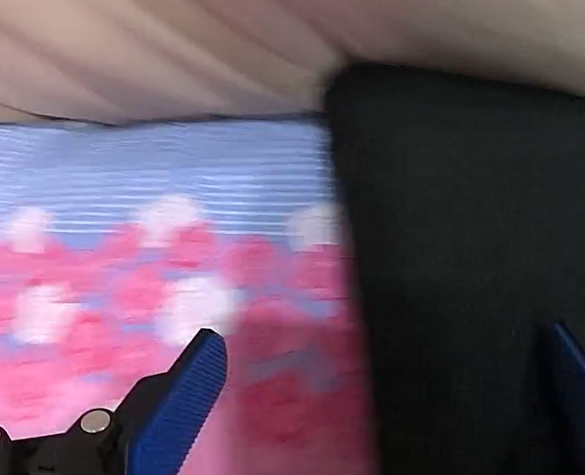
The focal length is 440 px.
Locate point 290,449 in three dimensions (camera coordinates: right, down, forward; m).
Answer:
(-0.004, 0.079, 0.150)

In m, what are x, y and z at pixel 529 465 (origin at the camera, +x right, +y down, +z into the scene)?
(0.063, 0.067, 0.098)

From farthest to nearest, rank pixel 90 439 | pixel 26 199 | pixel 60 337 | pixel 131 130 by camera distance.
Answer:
pixel 131 130, pixel 26 199, pixel 60 337, pixel 90 439

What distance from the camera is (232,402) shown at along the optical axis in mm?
166

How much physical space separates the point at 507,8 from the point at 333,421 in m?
0.182

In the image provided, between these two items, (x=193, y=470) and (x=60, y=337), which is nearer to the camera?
(x=193, y=470)

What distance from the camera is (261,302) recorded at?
0.646 feet

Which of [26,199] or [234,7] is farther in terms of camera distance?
[26,199]

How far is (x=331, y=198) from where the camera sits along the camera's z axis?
236 mm

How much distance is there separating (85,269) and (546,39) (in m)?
0.259

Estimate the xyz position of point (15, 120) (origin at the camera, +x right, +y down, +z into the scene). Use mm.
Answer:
(-243, -92, 308)

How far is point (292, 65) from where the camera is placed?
0.226 meters

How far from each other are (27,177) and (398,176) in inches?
10.77

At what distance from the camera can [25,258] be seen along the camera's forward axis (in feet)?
0.759

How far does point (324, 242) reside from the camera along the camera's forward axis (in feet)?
0.709

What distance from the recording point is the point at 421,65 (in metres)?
0.200

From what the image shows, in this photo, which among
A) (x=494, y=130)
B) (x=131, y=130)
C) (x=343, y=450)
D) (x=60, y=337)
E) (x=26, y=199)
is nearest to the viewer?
(x=343, y=450)

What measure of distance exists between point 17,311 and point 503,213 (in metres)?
0.245

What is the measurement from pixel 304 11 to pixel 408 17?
49 mm

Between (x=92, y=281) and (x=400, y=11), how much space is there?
20.2cm

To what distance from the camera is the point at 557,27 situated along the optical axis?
5.76 inches

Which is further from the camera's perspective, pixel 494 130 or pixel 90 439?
pixel 494 130

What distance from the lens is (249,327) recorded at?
189mm
